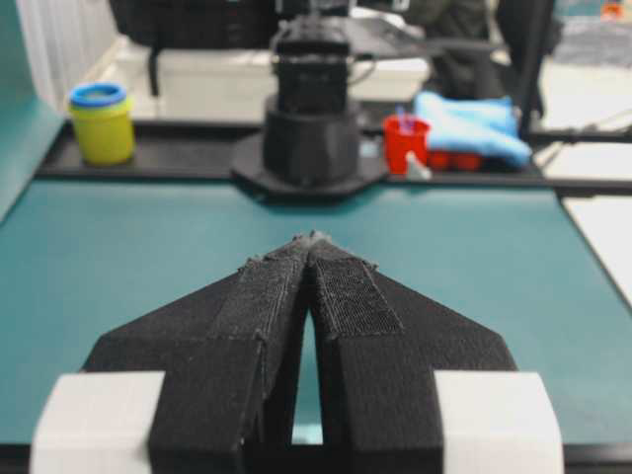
What's the depth to point column 191, row 96? (in metres)
Answer:
0.900 meters
How far back from the lens is point column 197, row 107? (in metres)
Answer:
0.906 meters
Give me the depth of point column 630, row 216. (in metres)
Answer:
0.628 meters
I want to know how far point column 621, row 233 is from the camera. (in metres)
Answer:
0.599 meters
Estimate the distance between the camera and point column 204, row 83. (in metres)
Answer:
0.890 meters
